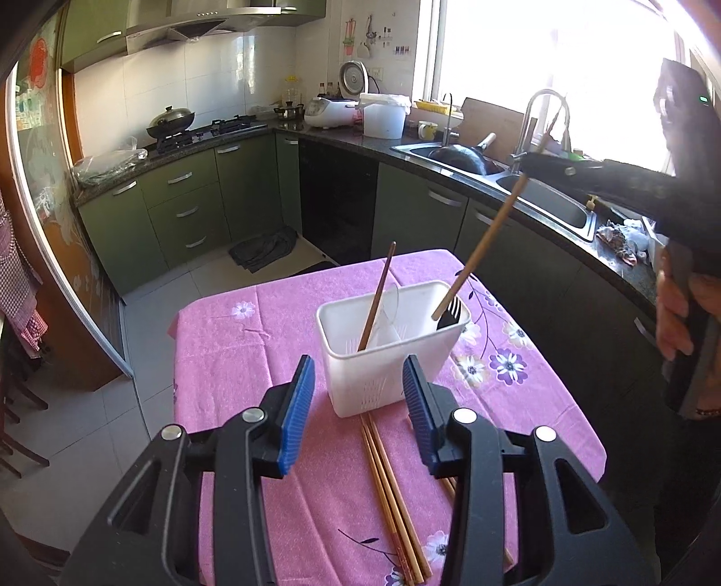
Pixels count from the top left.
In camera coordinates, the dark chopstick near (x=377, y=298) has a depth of 0.275 m.
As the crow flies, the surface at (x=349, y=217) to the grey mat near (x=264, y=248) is 0.761 m.
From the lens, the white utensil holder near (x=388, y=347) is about 0.230 m away.
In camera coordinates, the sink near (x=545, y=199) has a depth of 0.892 m.
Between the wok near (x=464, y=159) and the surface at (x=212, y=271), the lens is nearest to the wok near (x=464, y=159).
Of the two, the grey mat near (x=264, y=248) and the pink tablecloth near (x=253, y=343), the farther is the grey mat.
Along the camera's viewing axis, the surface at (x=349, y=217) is 1.312 m out.
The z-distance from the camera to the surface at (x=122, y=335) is 1.131 m.
